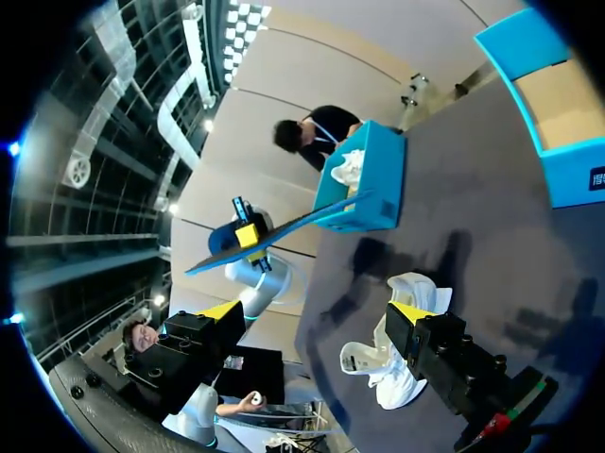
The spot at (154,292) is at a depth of 4.6m.
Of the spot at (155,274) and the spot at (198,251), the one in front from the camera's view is the spot at (198,251).
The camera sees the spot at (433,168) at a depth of 0.4m.
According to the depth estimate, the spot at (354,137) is 0.6m from the camera.
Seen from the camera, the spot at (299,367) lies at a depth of 1.0m.
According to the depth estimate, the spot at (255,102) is 1.6m from the camera.
